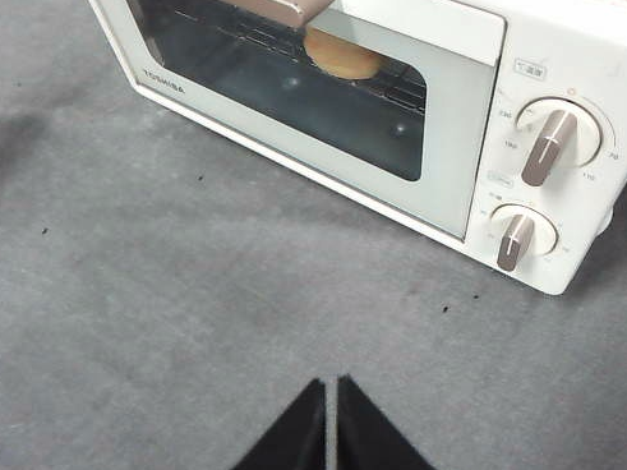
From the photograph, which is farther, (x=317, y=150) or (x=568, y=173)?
(x=317, y=150)

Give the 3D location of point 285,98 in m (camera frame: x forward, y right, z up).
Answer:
(0.431, -0.021, 0.100)

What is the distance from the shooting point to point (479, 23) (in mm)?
233

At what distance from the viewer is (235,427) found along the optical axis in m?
0.35

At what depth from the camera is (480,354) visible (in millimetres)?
355

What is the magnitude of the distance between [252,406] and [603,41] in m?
0.27

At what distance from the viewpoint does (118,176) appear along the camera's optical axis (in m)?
0.47

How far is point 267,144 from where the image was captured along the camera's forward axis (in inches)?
16.94

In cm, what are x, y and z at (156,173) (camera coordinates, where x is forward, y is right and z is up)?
(46.6, -12.5, 4.9)

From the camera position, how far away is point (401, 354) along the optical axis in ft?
1.19

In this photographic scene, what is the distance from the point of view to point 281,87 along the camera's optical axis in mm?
443

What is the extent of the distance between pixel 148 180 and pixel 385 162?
20.3 cm

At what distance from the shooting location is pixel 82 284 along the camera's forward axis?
0.42m

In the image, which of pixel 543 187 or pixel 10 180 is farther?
pixel 10 180

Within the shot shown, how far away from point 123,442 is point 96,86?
326 mm

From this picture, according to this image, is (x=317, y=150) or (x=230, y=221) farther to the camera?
(x=230, y=221)

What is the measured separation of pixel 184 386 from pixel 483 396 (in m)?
0.19
